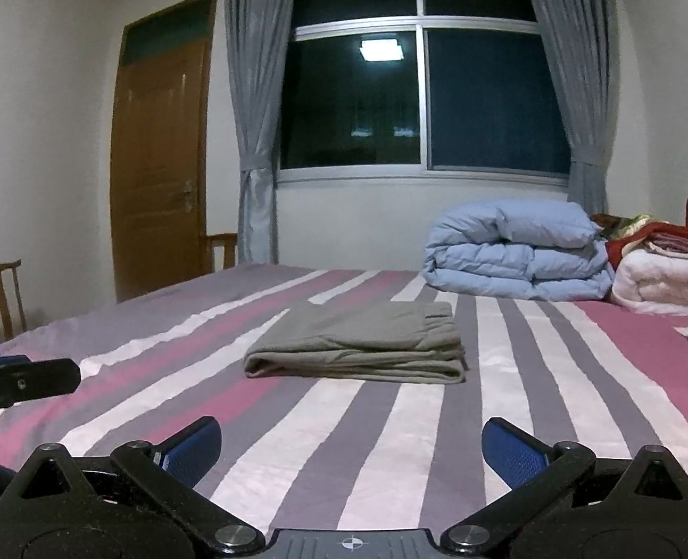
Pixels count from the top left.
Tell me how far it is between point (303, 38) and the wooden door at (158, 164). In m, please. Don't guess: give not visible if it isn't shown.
around 1.22m
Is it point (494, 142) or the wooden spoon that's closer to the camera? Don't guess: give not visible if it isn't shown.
not visible
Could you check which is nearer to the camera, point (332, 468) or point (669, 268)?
point (332, 468)
